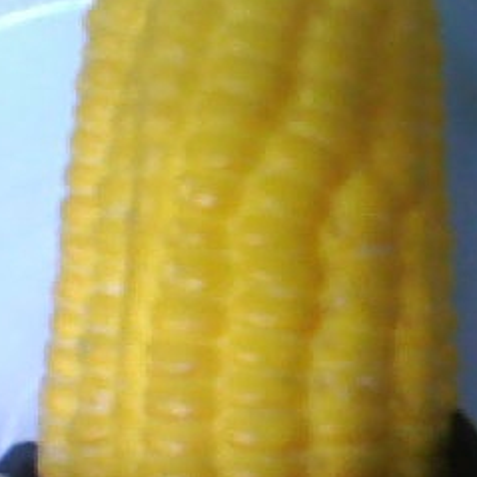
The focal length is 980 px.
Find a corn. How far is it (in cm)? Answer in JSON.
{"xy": [248, 394], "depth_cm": 9.1}
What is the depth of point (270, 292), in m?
0.093
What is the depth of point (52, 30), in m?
0.160
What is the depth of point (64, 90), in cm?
16.1
